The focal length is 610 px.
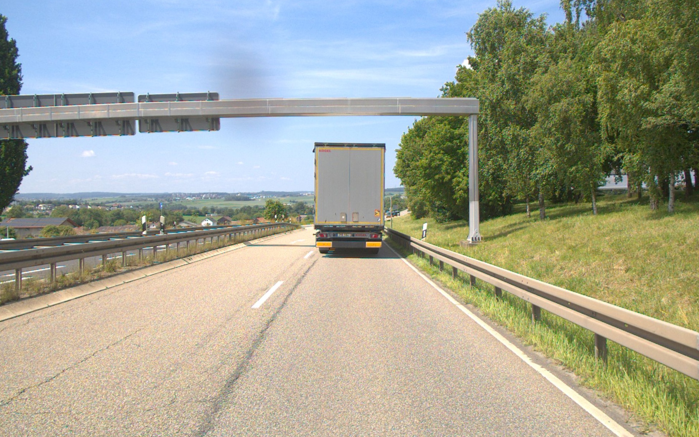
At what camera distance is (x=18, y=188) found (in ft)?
114

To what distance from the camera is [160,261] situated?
724 inches

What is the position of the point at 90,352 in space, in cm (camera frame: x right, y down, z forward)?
(-291, 144, 695)

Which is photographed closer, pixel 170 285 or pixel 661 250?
pixel 170 285

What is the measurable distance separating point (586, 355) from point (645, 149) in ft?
55.9

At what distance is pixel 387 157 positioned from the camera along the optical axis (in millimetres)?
21548

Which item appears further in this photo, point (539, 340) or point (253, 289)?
point (253, 289)

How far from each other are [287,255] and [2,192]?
20.5 metres

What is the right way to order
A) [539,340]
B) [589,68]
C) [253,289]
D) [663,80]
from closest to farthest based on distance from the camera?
[539,340]
[253,289]
[663,80]
[589,68]

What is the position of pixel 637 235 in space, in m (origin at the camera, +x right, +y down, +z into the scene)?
(8.50, 0.48, 18.08)

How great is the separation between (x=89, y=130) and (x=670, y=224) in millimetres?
25817

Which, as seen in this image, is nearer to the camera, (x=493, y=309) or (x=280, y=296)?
(x=493, y=309)

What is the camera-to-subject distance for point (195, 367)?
6351mm

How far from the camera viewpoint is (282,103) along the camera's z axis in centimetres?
2840

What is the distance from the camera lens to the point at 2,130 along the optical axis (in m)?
30.5

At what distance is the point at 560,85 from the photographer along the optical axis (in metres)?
26.0

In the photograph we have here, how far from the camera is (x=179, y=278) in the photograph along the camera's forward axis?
15.2 m

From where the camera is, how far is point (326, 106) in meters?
28.3

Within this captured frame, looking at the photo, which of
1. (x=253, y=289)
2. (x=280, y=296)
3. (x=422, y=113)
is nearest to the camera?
(x=280, y=296)

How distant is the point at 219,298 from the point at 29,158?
94.9ft

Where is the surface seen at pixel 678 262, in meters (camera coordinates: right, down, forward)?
(7.06, 0.90, 13.15)

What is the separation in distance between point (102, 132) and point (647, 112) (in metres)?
24.1

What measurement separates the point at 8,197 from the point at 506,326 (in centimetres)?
3372
